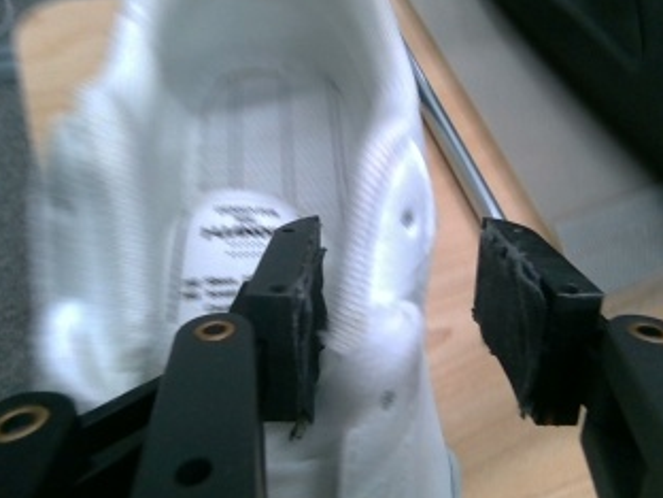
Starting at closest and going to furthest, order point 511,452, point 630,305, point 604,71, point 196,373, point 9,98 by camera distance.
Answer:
point 196,373
point 511,452
point 630,305
point 604,71
point 9,98

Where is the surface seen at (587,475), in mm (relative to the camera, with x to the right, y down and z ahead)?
(92, 82, 160)

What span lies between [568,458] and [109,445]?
0.524ft

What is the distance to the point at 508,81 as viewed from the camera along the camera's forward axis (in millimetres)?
227

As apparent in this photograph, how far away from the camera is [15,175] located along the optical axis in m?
0.85

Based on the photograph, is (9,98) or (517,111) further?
(9,98)

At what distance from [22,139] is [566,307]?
3.412 ft

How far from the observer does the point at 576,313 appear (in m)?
0.07

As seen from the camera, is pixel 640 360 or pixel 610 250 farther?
pixel 610 250

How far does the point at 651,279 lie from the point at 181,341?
0.20 metres

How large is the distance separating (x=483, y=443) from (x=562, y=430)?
0.03 m

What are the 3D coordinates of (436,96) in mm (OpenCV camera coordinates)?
(50, -71, 214)

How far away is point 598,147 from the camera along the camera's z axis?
0.712 ft

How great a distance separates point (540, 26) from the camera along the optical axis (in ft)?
0.75

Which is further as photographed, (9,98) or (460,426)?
(9,98)

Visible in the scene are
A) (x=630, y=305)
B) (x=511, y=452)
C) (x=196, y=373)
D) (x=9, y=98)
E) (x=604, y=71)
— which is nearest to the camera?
(x=196, y=373)

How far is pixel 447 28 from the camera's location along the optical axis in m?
0.24

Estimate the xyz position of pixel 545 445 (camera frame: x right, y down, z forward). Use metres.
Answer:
(0.078, 0.071, 0.162)

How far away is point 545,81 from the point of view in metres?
0.23

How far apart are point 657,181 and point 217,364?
23.0 cm

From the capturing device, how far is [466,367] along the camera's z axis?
6.68 inches

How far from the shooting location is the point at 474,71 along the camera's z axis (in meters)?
0.23

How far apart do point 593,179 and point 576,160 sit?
0.47 inches
